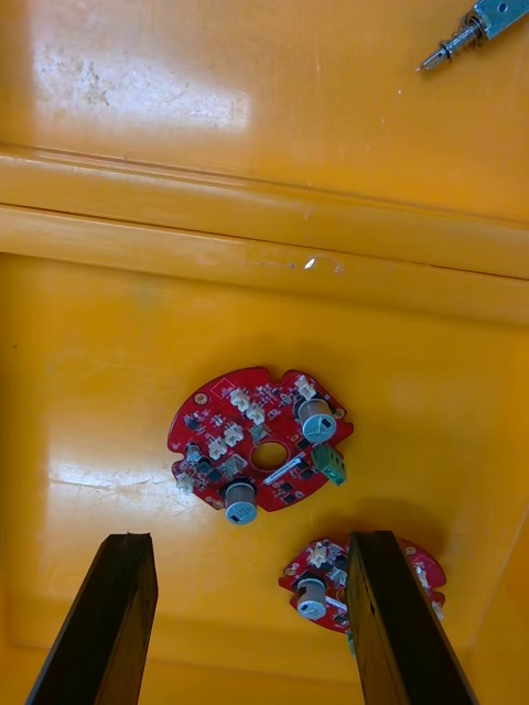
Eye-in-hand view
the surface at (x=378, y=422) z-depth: 22.7 cm
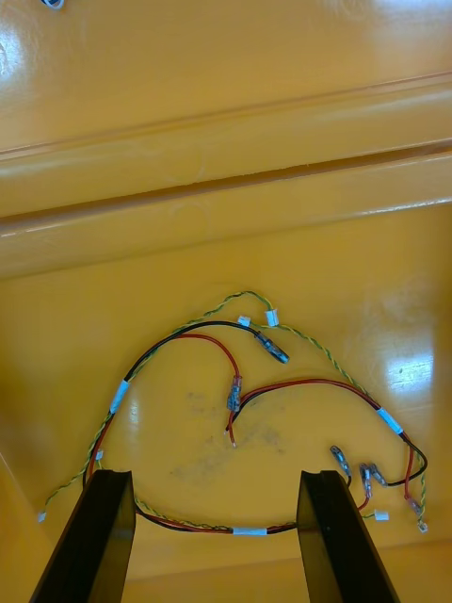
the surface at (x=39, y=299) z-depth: 18.6 cm
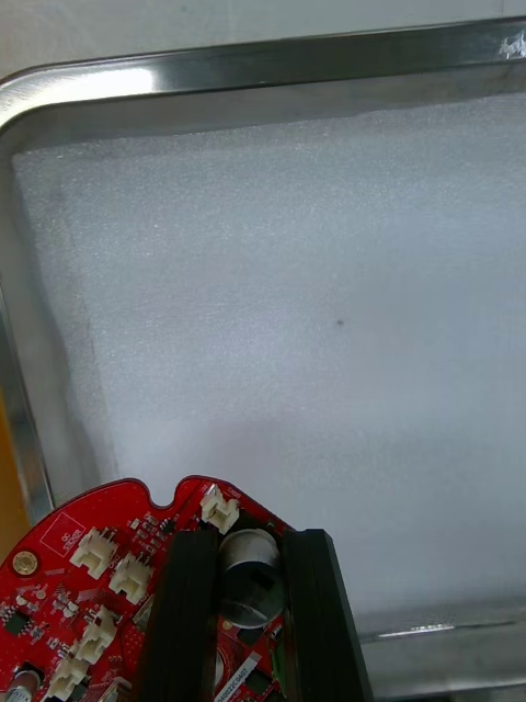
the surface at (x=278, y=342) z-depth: 17.0 cm
